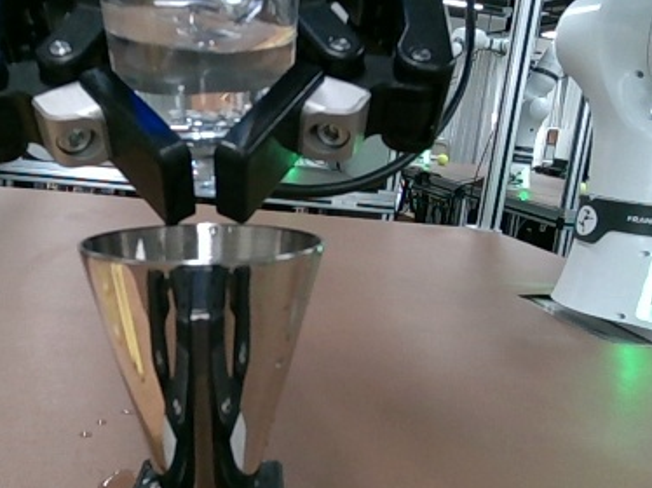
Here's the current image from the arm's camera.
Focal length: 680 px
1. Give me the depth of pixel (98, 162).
around 19.0 cm
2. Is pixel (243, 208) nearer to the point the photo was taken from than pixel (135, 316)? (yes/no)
no
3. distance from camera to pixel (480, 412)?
around 53.7 cm
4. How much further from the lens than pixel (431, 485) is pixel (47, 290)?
around 26.9 cm
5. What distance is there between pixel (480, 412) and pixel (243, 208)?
around 40.5 cm
